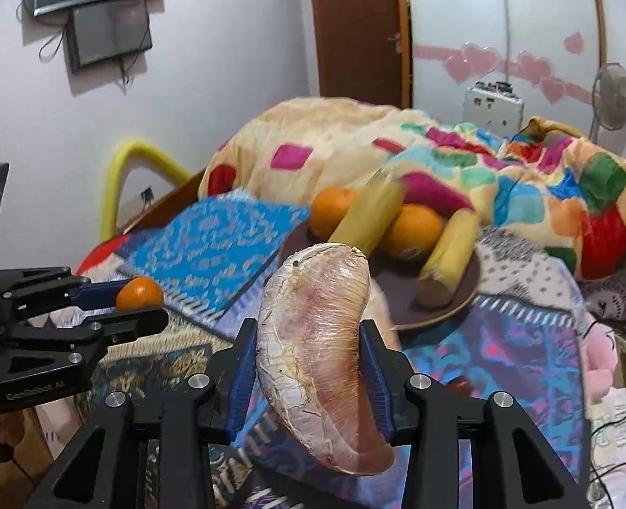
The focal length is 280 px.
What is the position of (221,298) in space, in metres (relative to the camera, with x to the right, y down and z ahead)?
(-0.085, 0.040, 0.254)

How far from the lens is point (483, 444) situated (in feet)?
0.181

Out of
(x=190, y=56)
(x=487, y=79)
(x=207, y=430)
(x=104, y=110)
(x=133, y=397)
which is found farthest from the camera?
(x=487, y=79)

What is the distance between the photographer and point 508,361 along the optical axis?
17.1 centimetres

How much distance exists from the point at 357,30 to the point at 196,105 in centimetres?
170.0

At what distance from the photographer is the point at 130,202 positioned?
1.131 metres

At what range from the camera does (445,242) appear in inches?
8.74

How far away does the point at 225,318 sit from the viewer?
0.233m

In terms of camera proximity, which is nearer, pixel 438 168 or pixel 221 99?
pixel 438 168

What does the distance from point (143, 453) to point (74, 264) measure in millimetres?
1284

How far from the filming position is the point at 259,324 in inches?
4.33

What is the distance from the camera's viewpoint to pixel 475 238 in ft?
0.763

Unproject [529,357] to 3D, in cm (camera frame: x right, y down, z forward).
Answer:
(17.5, 8.1, 16.8)

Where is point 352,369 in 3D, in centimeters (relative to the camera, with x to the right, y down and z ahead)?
(1.6, 4.5, 10.4)

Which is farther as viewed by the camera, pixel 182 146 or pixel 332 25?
pixel 332 25

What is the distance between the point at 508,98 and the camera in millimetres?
1138

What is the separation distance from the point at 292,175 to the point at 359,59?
90.05 inches

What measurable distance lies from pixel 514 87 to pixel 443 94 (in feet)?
1.749

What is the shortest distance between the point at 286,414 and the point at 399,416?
0.044 metres

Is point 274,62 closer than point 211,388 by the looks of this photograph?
No

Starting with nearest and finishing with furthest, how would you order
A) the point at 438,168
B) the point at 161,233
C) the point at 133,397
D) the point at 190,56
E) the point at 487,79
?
the point at 133,397
the point at 161,233
the point at 438,168
the point at 190,56
the point at 487,79

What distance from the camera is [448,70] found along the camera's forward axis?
57.89 inches

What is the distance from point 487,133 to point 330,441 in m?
1.129
